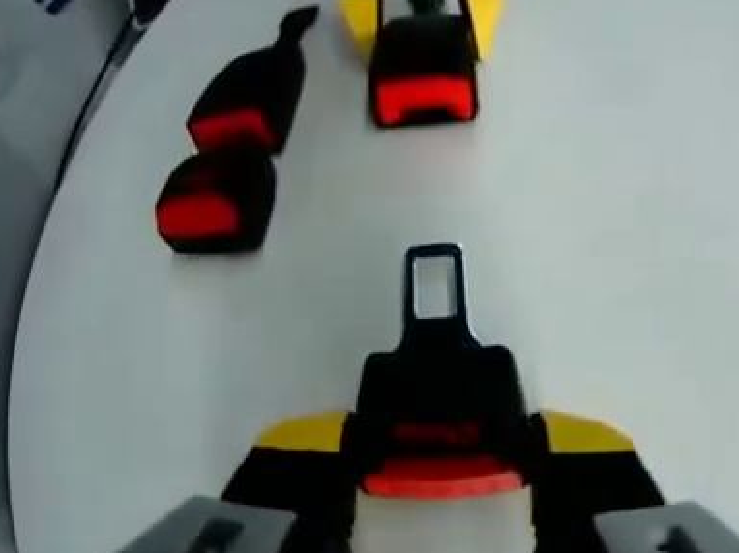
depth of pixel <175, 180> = 17 cm
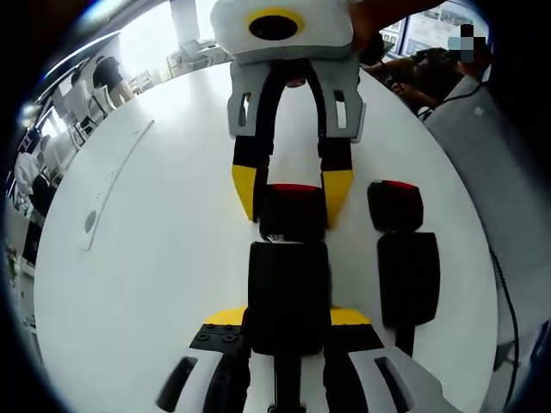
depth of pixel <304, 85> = 29 cm
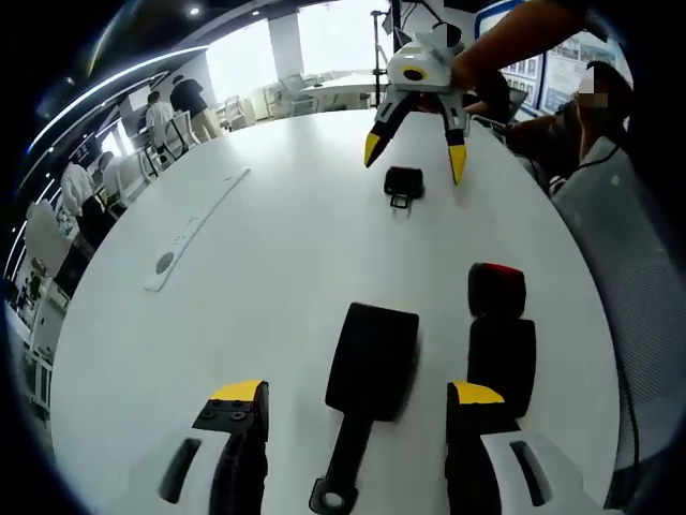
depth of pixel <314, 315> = 19 cm
